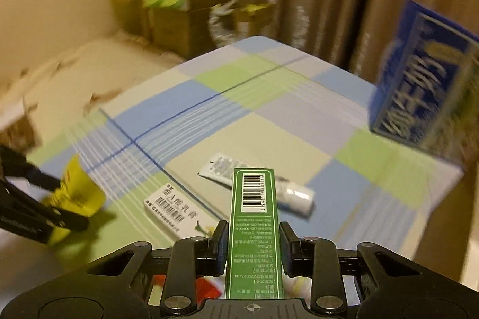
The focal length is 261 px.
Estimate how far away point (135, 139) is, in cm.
33.8
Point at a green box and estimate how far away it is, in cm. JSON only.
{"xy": [254, 231], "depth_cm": 12.2}
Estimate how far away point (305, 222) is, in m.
0.276
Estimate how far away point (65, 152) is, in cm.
30.7
